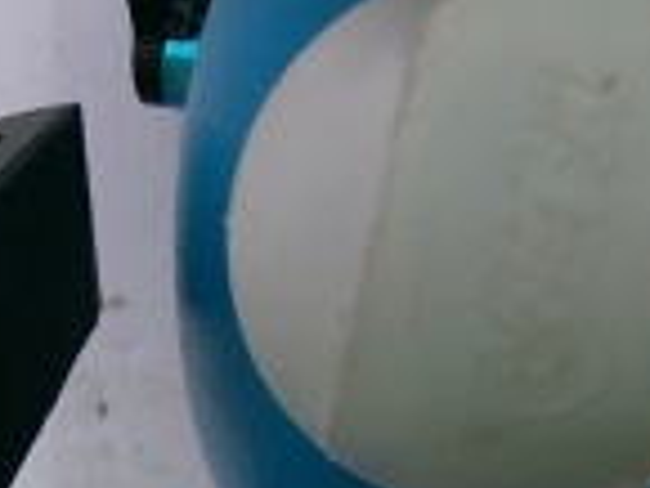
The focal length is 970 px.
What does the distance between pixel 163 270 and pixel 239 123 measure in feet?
0.571

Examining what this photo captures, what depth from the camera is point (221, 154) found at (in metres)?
0.120

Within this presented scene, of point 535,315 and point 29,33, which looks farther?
point 29,33

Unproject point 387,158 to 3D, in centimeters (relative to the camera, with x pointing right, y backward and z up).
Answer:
(0.6, -9.0, 0.8)

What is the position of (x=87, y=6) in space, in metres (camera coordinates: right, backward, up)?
(-0.068, -0.276, 0.068)

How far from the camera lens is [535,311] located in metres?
0.090

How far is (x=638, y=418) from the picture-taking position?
0.094 meters

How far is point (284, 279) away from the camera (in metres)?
0.097

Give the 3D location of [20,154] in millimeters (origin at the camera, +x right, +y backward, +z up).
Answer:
(-29, -93, 9)

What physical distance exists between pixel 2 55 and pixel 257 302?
8.21 inches

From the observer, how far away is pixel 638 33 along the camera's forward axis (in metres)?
0.086

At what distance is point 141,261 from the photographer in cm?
28.6

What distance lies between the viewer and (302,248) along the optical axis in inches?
3.76

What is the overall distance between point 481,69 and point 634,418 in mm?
37

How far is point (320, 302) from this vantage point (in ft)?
0.313

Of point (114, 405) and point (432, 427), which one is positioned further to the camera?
point (114, 405)

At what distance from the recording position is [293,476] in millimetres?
129

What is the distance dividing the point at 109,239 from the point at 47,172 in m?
0.192

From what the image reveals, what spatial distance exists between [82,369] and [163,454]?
0.034 metres

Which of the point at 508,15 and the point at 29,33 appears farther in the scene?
the point at 29,33
